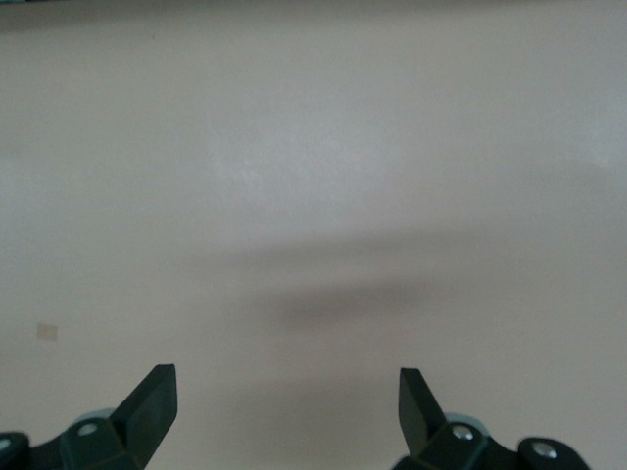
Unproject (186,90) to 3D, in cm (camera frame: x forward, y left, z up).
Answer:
(52.2, 17.9, 20.2)

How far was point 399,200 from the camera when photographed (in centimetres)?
53.4

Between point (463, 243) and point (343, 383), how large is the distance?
26.8 centimetres

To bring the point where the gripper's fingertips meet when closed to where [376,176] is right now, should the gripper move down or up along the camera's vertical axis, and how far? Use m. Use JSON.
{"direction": "up", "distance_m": 0.143}

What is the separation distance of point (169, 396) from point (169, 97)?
0.479 metres

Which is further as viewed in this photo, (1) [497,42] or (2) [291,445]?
(2) [291,445]

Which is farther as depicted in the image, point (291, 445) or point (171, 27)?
point (291, 445)

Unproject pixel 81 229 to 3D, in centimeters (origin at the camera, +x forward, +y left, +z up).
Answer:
(53.9, 33.6, 1.0)

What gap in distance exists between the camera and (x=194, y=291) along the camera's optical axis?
546 millimetres

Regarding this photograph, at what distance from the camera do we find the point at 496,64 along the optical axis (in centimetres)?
51.7

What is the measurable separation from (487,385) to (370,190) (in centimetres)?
33.6

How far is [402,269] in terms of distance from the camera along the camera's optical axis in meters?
0.542

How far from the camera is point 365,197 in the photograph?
1.750ft

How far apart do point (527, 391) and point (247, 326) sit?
1.394 feet

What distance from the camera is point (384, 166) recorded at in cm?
53.0

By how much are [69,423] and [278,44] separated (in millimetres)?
633

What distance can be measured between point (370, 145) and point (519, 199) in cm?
22.5

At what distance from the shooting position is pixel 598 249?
539 mm

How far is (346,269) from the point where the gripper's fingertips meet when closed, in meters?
0.382

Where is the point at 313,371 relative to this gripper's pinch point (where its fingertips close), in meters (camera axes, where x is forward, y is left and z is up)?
(0.391, -0.008, -0.138)

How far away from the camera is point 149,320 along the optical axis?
1.804ft

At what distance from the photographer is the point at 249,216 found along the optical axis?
1.759 ft

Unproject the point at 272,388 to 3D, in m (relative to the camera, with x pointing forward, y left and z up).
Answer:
(0.558, 0.064, -0.224)

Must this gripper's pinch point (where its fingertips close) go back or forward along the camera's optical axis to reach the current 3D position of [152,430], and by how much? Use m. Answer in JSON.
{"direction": "back", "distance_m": 0.036}
